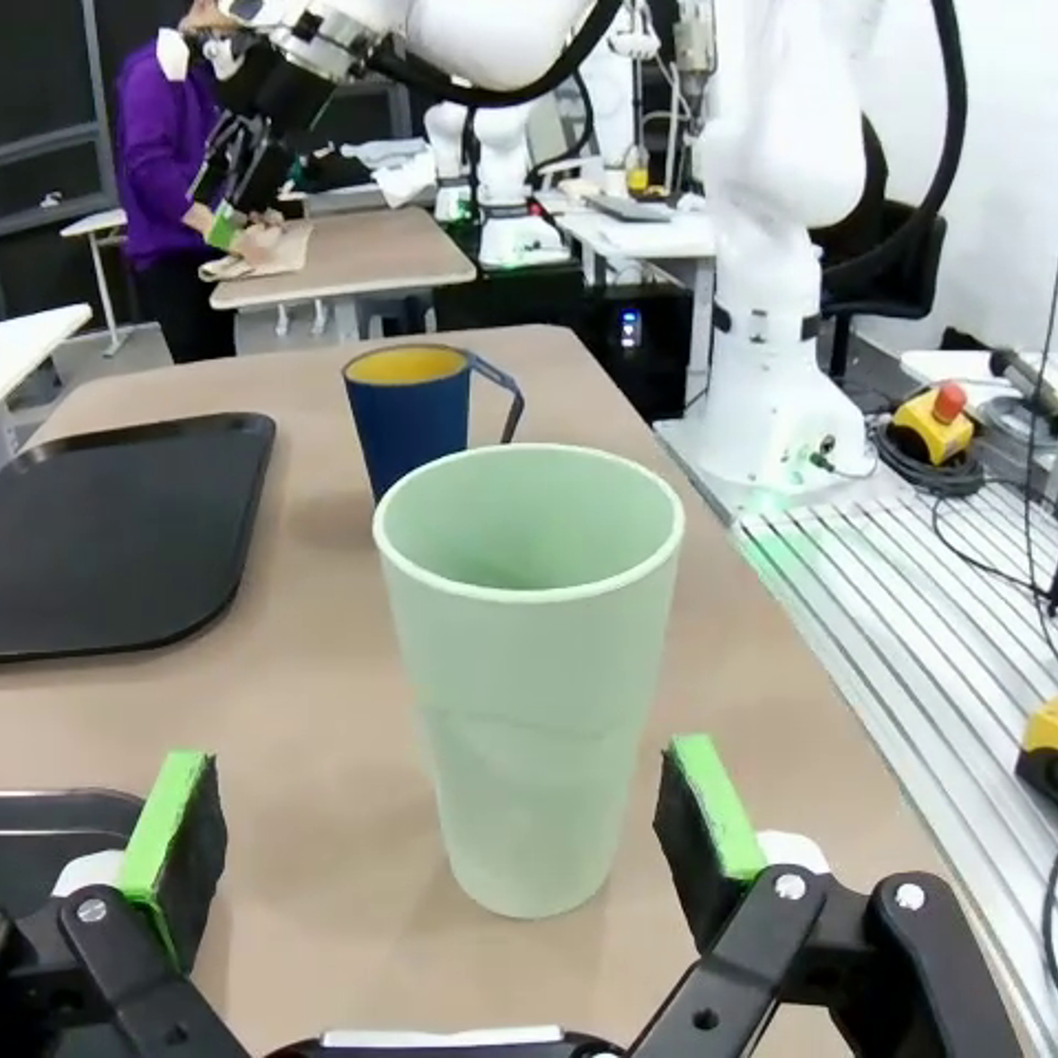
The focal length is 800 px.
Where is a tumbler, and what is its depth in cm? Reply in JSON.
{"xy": [530, 664], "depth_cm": 20.2}
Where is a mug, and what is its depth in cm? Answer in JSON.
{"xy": [408, 413], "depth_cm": 45.3}
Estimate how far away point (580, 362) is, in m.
0.806
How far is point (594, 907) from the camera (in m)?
0.282
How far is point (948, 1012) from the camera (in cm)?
6.6
